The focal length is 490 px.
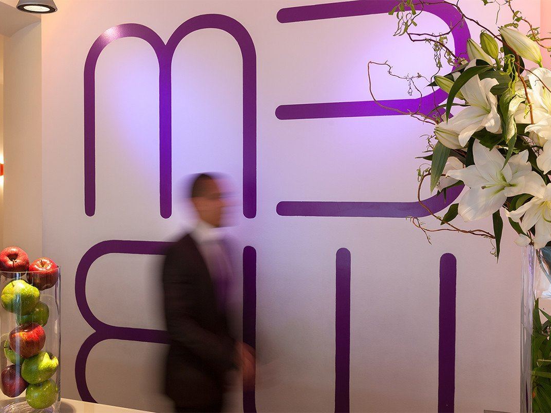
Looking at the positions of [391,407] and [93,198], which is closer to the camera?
[391,407]

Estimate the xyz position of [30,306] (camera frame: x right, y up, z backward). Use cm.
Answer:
(-58, -24, -117)

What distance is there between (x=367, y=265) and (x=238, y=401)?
1.05 metres

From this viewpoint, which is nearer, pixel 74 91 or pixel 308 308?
pixel 308 308

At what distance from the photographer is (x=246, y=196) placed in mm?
2711

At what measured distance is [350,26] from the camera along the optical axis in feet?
8.35

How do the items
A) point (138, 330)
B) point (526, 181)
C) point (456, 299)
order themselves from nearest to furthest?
1. point (526, 181)
2. point (456, 299)
3. point (138, 330)

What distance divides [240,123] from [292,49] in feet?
1.60

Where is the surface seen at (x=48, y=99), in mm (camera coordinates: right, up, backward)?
(-1468, 691, -3174)

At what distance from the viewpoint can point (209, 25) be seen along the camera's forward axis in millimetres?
2804

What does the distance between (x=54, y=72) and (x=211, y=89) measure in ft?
3.75

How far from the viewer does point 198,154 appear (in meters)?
2.82

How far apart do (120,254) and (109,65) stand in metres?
1.18

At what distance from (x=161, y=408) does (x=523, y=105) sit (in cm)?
259

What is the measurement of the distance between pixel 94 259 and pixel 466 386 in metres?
2.25

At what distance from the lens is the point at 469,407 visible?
238 centimetres

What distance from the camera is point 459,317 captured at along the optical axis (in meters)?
2.40

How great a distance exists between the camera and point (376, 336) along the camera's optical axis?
2521 mm

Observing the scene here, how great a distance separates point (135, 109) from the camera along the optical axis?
2.98 metres

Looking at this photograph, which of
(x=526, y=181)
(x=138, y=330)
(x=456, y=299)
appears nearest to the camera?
(x=526, y=181)

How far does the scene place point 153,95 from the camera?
2.93 metres

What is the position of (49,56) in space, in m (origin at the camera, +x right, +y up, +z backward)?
(-1.46, 0.97, -3.18)

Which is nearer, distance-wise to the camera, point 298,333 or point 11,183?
point 298,333
